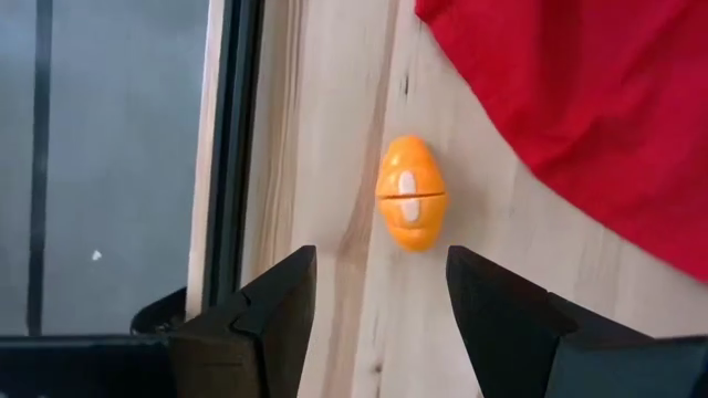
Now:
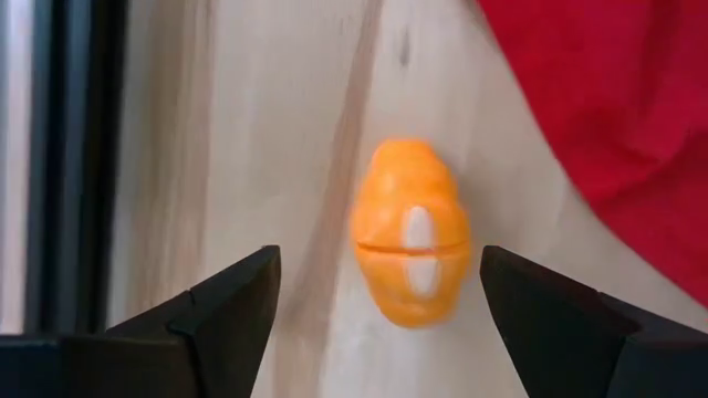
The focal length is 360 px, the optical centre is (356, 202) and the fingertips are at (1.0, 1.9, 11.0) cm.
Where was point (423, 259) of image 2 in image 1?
[411, 200]
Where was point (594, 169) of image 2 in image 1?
[532, 148]
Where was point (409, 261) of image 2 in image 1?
[403, 202]
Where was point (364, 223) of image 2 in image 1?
[380, 184]
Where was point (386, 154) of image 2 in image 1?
[395, 145]
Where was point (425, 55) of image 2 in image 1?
[418, 87]
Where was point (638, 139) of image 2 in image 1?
[556, 126]
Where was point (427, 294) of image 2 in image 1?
[416, 221]
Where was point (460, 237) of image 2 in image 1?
[435, 189]
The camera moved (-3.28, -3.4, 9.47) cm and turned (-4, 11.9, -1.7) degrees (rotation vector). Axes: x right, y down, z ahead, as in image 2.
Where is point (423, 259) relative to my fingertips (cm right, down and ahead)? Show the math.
Match in image 1: (411, 200)
Lens distortion: small
Without the rotation = (411, 200) rotated by (4, -11.9, 1.7) degrees = (336, 175)
Shift in x = 336 - 423 = -87 px
Pixels from centre = 336 - 356 = -20 px
Depth = (focal length * move right - pixels from centre * move ahead) / shift = (360 * (-3.28) - (-20) * 9.47) / (-87) = (-1180.8 - (-189.4)) / (-87) = -991.4 / (-87) = 11.4 cm
Right of the camera = (x - centre x) * depth / focal length = (423 - 356) * 11.4 / 360 = 2.1 cm
Down from the camera = (y - centre y) * depth / focal length = (259 - 202) * 11.4 / 360 = 1.8 cm
From the fingertips = (right, down, depth) - fingertips = (2.1, 1.8, 11.4) - (1.0, 1.9, 11.0) = (1.1, -0.1, 0.4) cm
Between the fingers? yes
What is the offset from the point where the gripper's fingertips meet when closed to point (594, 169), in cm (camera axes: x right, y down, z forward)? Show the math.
Match in image 1: (532, 148)
Lens distortion: small
Without the rotation = (532, 148) rotated by (4, -11.9, 1.7) degrees = (450, 131)
Shift in x = 450 - 594 = -144 px
Pixels from centre = 450 - 356 = 94 px
Depth = (focal length * move right - pixels from centre * move ahead) / shift = (360 * (-3.28) - 94 * 9.47) / (-144) = (-1180.8 - 890.18) / (-144) = -2070.98 / (-144) = 14.4 cm
Right of the camera: about 9.7 cm
Down from the camera: about -1.3 cm
From the fingertips = (right, down, depth) - fingertips = (9.7, -1.3, 14.4) - (1.0, 1.9, 11.0) = (8.7, -3.2, 3.4) cm
Between the fingers? no
